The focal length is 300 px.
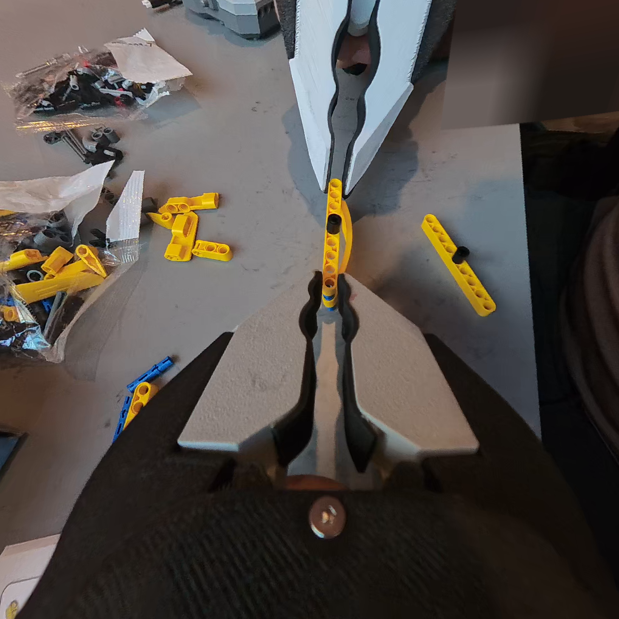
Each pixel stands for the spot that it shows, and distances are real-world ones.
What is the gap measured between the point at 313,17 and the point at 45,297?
20.4 cm

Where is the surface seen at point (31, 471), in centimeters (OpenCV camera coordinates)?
(-12.9, 7.6, 15.5)

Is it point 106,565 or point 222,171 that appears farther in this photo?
point 222,171

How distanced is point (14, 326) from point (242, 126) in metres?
0.195

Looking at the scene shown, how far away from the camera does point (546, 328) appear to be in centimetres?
25.8

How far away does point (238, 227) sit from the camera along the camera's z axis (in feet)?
0.668

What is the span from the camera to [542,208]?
1.009 ft

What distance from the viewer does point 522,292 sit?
0.172 meters

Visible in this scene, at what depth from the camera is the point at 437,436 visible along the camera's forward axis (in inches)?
2.54

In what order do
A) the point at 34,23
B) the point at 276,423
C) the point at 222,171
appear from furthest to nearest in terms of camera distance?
the point at 34,23, the point at 222,171, the point at 276,423

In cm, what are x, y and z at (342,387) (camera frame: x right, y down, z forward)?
(1.8, 4.1, 15.9)

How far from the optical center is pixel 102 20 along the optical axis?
30.9 centimetres

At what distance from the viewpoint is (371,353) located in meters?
0.086

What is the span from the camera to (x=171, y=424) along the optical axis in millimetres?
71

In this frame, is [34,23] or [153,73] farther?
[34,23]

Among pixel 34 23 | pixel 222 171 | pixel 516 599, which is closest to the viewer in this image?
pixel 516 599

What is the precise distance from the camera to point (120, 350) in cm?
17.6

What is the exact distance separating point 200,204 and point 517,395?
0.718 ft

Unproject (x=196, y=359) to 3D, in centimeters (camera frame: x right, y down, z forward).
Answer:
(-3.1, 1.4, 8.8)

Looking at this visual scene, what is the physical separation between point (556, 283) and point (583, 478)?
0.164m

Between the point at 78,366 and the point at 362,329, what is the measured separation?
0.162 m

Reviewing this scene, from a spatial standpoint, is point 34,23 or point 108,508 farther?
point 34,23

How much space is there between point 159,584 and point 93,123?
1.025ft
